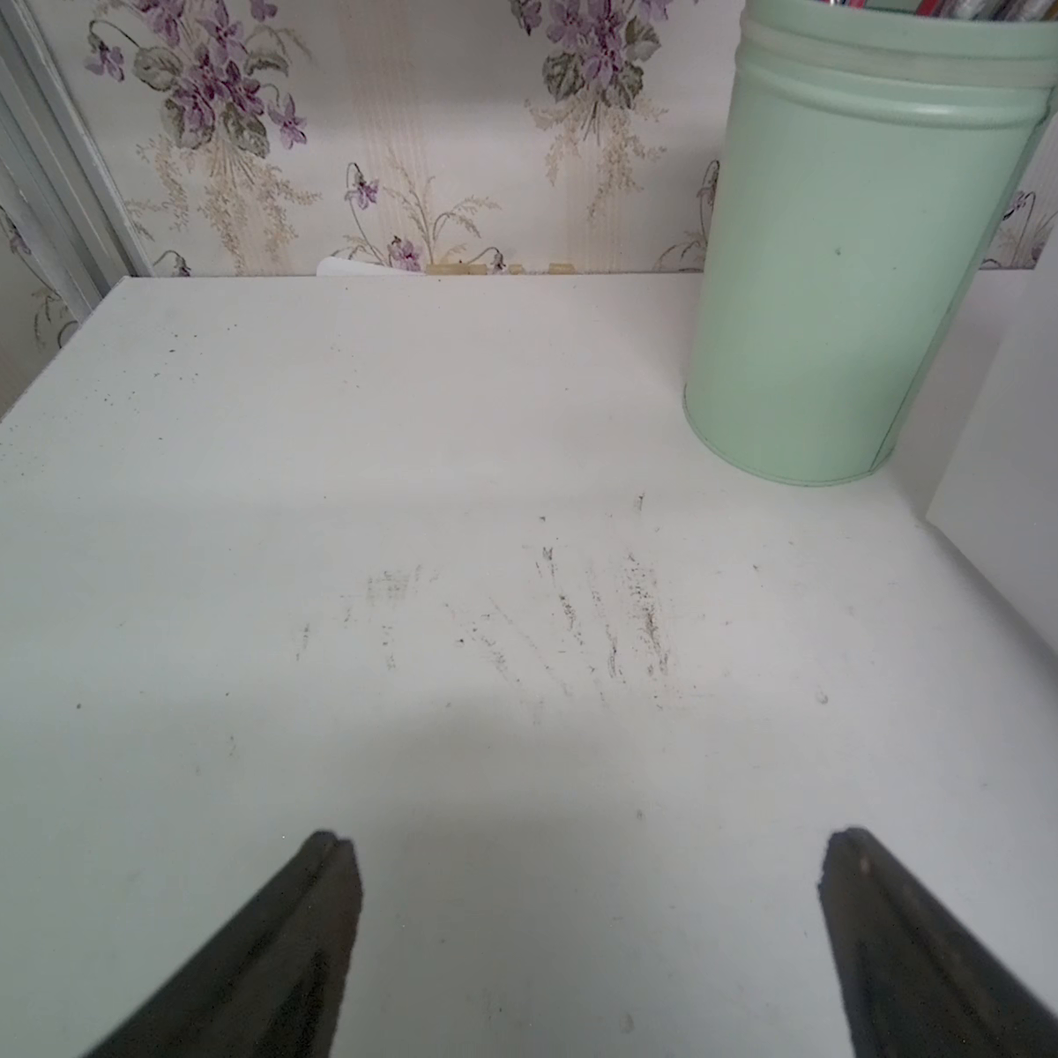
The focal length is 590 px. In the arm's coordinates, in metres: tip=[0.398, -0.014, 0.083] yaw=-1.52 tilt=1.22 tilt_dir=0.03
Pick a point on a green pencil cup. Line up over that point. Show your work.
Green pencil cup: pixel (890, 112)
Going straight down, the gripper lands at: (582, 953)
Gap right in the image ~ 0.081 m
Gap up in the image ~ 0.165 m
Image right, in the arm's axes = (cos(yaw), sin(yaw)) = (cos(-1.52), sin(-1.52)) = (0.051, -0.999)
Image up, in the arm's axes = (-sin(yaw), cos(yaw)) = (0.999, 0.051)
Move = gap right * image right + gap up * image up = 0.081 * (0.051, -0.999) + 0.165 * (0.999, 0.051) = (0.169, -0.073) m
New position = tip + move = (0.398, -0.014) + (0.169, -0.073) = (0.567, -0.087) m
Length of the move = sqrt(0.169**2 + (-0.073)**2) = 0.184 m
Lined up before moving (within 0.02 m)? 0.184 >= 0.02, so no
